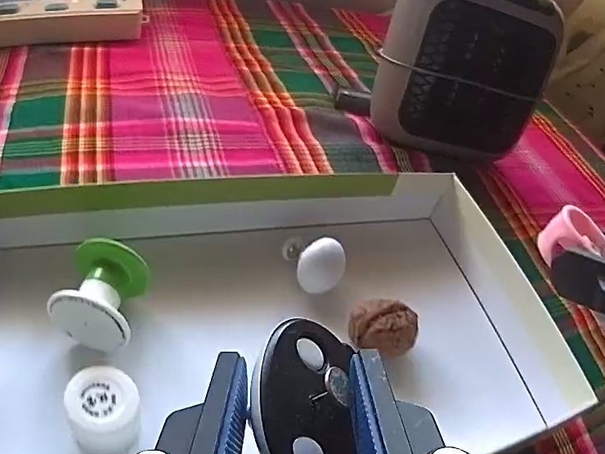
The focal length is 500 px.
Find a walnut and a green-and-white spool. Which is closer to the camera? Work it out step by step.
Walnut: pixel (383, 325), depth: about 19.8 cm
Green-and-white spool: pixel (96, 290), depth: about 17.3 cm
Depths: 17.3 < 19.8
Answer: green-and-white spool
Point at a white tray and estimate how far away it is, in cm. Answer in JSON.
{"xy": [501, 253], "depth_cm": 23.4}
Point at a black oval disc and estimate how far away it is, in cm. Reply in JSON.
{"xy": [302, 406], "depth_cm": 10.5}
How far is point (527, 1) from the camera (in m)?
0.263
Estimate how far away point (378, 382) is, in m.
0.102
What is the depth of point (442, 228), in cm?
27.5
